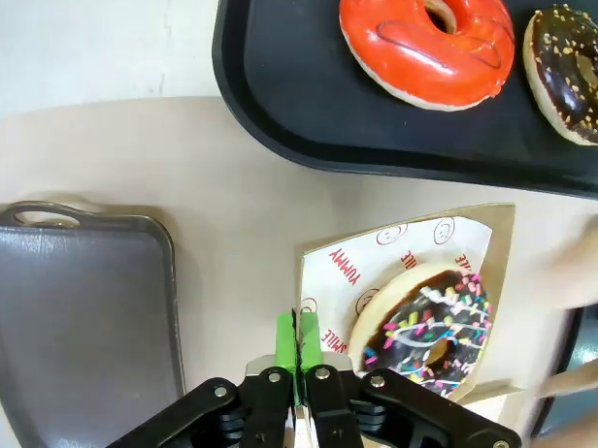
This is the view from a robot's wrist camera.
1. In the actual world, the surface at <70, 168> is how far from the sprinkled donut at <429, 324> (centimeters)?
33
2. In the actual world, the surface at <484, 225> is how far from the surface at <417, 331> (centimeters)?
7
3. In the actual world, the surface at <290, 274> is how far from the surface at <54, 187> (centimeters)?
25
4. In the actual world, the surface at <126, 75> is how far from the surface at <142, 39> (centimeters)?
4
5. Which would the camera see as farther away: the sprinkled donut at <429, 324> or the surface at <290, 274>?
surface at <290, 274>
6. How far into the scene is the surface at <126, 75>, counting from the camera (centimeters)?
28
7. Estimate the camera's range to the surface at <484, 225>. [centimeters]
17
